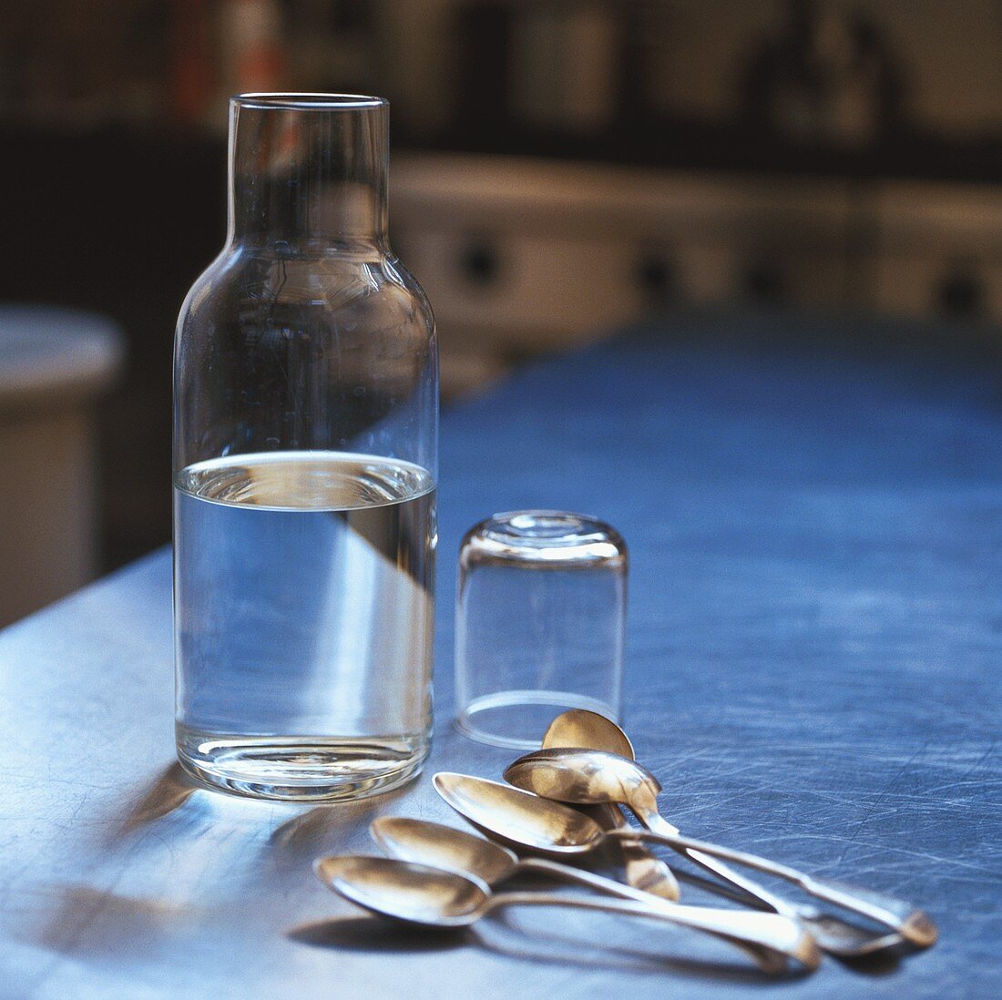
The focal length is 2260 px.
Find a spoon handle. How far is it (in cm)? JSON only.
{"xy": [715, 923], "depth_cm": 63.8}
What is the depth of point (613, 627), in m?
0.84
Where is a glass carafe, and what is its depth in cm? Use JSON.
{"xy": [303, 470], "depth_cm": 76.7}
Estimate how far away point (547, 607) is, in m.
0.88
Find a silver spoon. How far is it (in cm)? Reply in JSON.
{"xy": [478, 900], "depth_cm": 65.0}
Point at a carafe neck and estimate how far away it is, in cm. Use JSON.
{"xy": [308, 170], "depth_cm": 73.2}
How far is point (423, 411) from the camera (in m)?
0.77
